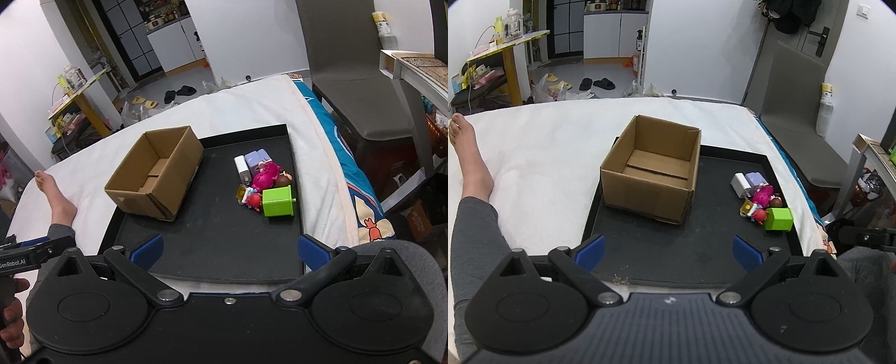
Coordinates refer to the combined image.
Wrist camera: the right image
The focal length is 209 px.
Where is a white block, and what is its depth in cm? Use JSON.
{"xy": [739, 184], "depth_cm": 45.1}
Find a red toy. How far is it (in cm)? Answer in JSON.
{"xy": [758, 215], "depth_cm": 40.5}
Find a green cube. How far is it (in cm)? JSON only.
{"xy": [779, 219], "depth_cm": 37.6}
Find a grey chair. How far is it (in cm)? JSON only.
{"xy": [801, 117], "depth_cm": 87.9}
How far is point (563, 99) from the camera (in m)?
1.309
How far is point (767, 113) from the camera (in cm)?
84.0
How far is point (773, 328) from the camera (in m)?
0.042
